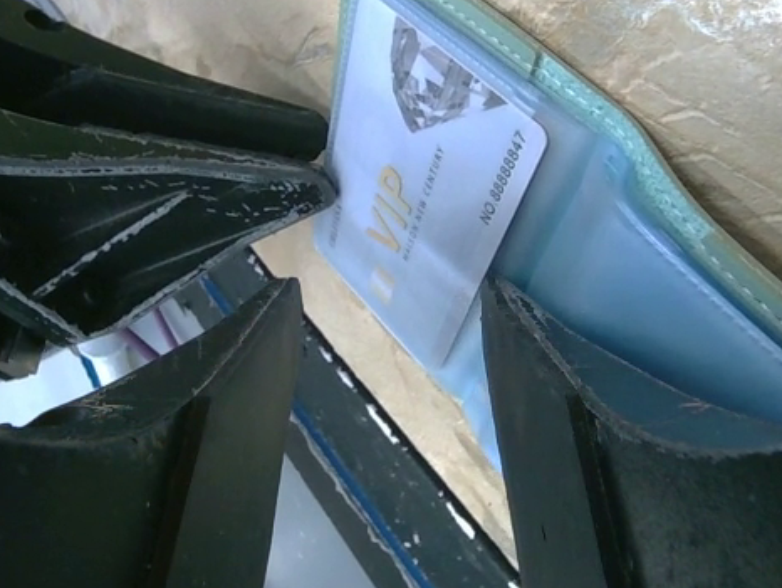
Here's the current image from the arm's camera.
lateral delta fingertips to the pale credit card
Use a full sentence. To be in line with the pale credit card, the fingertips should slide 0.010 metres right.
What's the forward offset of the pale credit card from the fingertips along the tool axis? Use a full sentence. Counting only the direction the gripper points, the pale credit card is ahead of the jaw tips by 0.019 metres.
